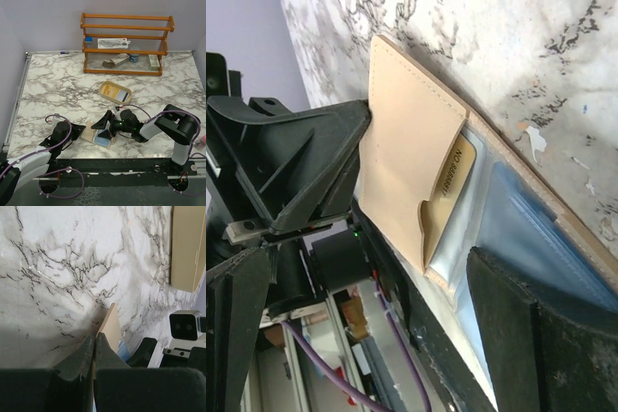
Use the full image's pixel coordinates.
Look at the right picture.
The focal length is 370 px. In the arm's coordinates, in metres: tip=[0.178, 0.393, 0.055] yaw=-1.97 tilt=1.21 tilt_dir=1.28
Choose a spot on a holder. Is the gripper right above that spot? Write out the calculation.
Holder: pixel (404, 145)
Spot straight below the gripper: (458, 223)
Offset right in the picture ≈ -0.035 m
Offset up in the picture ≈ 0.017 m
Picture right, in the arm's axes = (cos(yaw), sin(yaw)) = (cos(-1.97), sin(-1.97)) = (-0.389, -0.921)
Picture up, in the arm's axes = (-sin(yaw), cos(yaw)) = (0.921, -0.389)
Move = offset right × picture right + offset up × picture up = -0.035 × (-0.389, -0.921) + 0.017 × (0.921, -0.389) = (0.029, 0.026) m
New position = tip + move = (0.178, 0.393) + (0.029, 0.026) = (0.207, 0.419) m
Distance to move = √(0.029² + 0.026²) = 0.039 m
Lined up (within 0.02 m)? 0.039 ≥ 0.02, so no
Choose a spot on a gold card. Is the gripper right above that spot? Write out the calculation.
Gold card: pixel (452, 171)
Spot straight below the gripper: (458, 223)
Offset right in the picture ≈ -0.011 m
Offset up in the picture ≈ 0.023 m
Picture right, in the arm's axes = (cos(yaw), sin(yaw)) = (cos(-1.97), sin(-1.97)) = (-0.389, -0.921)
Picture up, in the arm's axes = (-sin(yaw), cos(yaw)) = (0.921, -0.389)
Move = offset right × picture right + offset up × picture up = -0.011 × (-0.389, -0.921) + 0.023 × (0.921, -0.389) = (0.025, 0.001) m
New position = tip + move = (0.178, 0.393) + (0.025, 0.001) = (0.203, 0.394) m
Distance to move = √(0.025² + 0.001²) = 0.025 m
Lined up (within 0.02 m)? 0.025 ≥ 0.02, so no
